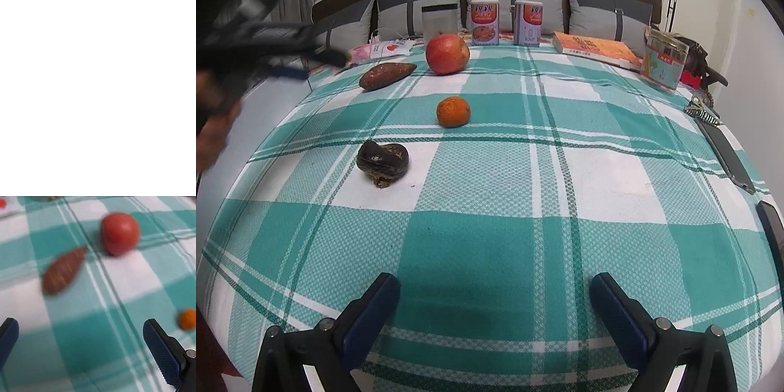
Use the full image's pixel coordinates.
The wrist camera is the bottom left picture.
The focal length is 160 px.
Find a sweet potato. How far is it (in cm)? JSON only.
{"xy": [64, 271], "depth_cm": 19.7}
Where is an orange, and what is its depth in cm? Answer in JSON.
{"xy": [189, 319], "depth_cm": 17.2}
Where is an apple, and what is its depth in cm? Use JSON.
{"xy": [120, 236], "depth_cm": 21.3}
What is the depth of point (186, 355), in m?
0.063
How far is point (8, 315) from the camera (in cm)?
19.6
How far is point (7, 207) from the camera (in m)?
0.313
